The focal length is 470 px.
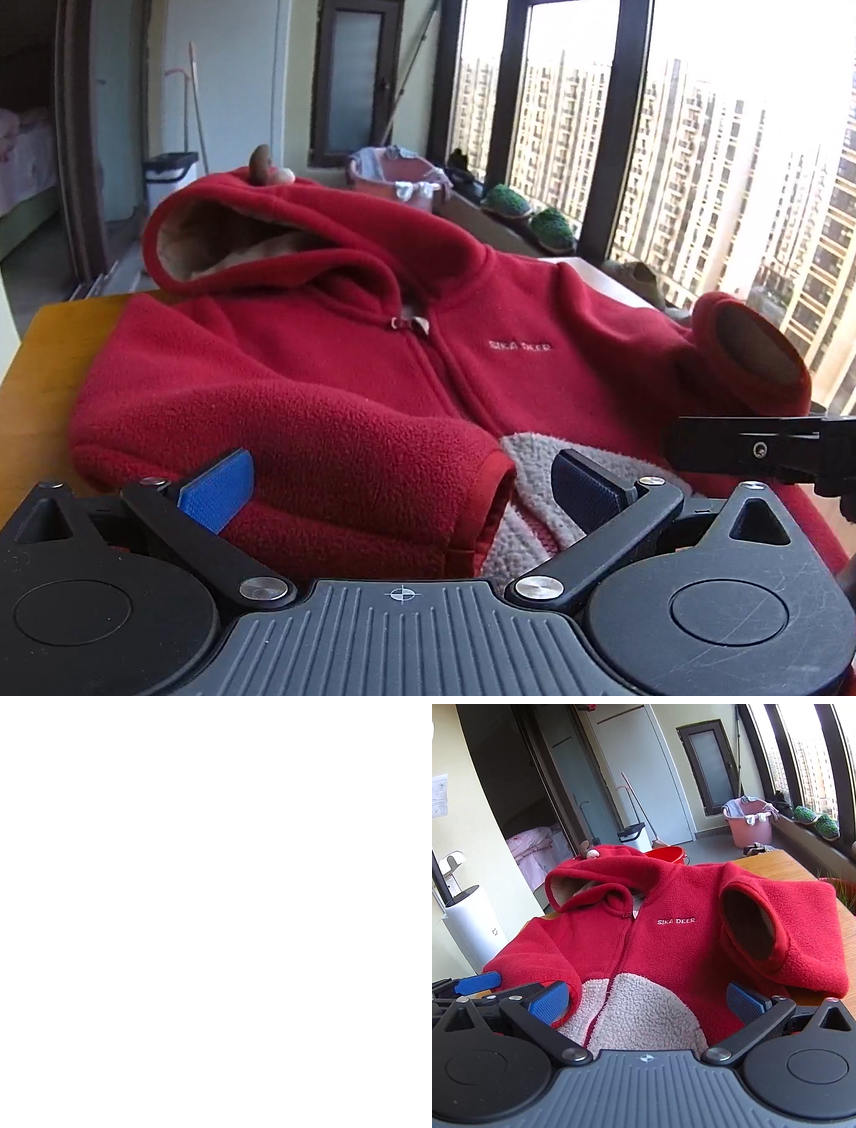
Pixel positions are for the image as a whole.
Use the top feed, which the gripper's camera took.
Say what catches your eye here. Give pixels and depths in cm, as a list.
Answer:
- folded sleeve [337, 452]: 14.3 cm
- red fleece hooded jacket [374, 358]: 29.3 cm

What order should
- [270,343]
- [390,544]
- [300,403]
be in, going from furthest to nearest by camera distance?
1. [270,343]
2. [300,403]
3. [390,544]

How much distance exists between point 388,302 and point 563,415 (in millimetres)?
151

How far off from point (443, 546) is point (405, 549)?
0.01 metres

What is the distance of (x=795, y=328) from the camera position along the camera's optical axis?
2.769 feet

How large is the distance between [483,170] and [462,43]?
2.518ft

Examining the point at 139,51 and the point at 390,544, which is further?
the point at 139,51

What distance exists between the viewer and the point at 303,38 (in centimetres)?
196.0

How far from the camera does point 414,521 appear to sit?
13.5cm

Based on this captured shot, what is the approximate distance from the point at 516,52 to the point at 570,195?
0.69m

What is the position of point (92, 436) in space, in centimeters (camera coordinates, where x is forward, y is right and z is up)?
(13.8, -12.3, -3.3)

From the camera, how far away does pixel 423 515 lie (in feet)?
0.45

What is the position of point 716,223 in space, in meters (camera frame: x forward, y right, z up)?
(1.025, 0.757, 0.319)

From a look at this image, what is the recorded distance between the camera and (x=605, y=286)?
498mm

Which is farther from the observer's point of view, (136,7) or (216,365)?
(136,7)

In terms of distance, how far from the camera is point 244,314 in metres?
0.31

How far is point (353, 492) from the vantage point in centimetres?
13.8

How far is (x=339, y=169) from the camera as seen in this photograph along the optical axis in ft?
7.95
